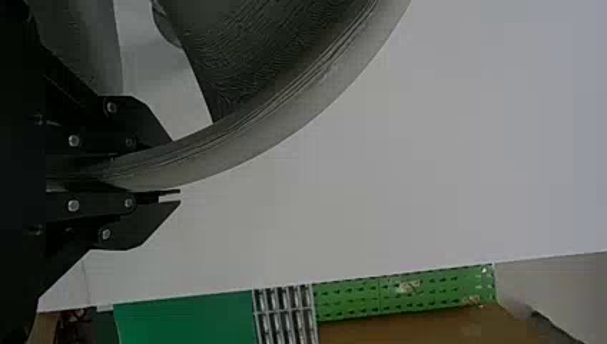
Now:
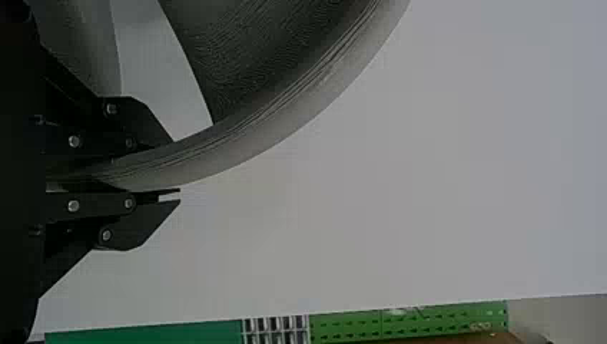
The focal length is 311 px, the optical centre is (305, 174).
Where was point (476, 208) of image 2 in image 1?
[427, 201]
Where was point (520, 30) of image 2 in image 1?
[457, 68]
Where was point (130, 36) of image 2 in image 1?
[167, 83]
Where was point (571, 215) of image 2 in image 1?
[499, 204]
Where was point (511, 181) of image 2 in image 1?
[454, 180]
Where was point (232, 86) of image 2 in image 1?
moved
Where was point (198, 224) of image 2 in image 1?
[223, 219]
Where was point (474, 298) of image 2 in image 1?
[428, 267]
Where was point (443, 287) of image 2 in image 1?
[405, 259]
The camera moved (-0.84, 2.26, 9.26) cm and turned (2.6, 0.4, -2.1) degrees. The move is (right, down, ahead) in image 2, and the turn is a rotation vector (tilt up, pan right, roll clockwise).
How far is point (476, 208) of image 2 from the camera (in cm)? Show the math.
Same point in image 1: (427, 201)
Lens distortion: small
Without the rotation = (427, 201) rotated by (-2.6, -0.4, 2.1) degrees = (424, 220)
Shift in x = 424 - 476 = -52 px
Pixels from centre = 424 - 305 = 119 px
Depth = (focal length * move right - pixels from centre * move ahead) / shift = (311 * (-0.84) - 119 * 9.26) / (-52) = (-261.24 - 1101.94) / (-52) = -1363.18 / (-52) = 26.2 cm
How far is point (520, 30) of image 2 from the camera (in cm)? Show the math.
Same point in image 1: (457, 68)
Lens distortion: small
Without the rotation = (457, 68) rotated by (-2.6, -0.4, 2.1) degrees = (456, 89)
Shift in x = 456 - 520 = -64 px
Pixels from centre = 456 - 305 = 151 px
Depth = (focal length * move right - pixels from centre * move ahead) / shift = (311 * (-0.84) - 151 * 9.26) / (-64) = (-261.24 - 1398.26) / (-64) = -1659.5 / (-64) = 25.9 cm
